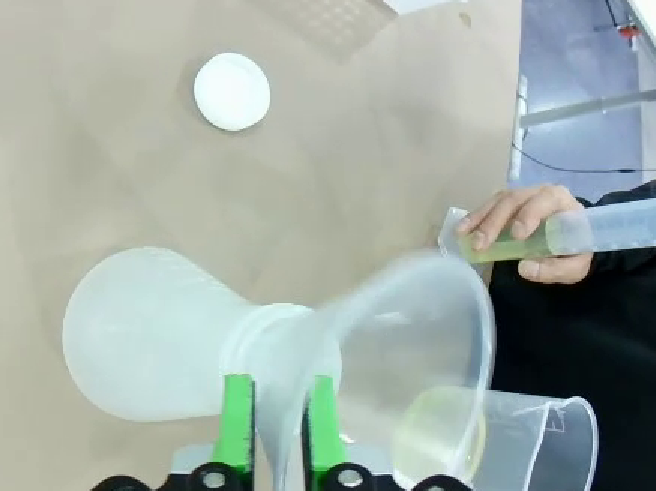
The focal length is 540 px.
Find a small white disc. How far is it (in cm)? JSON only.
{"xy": [233, 90], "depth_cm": 36.0}
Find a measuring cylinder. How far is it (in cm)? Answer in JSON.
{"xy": [616, 228], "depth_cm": 31.7}
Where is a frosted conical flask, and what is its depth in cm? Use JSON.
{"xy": [143, 352], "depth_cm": 33.0}
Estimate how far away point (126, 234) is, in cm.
32.8
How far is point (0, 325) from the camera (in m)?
0.29
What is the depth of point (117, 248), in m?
0.33
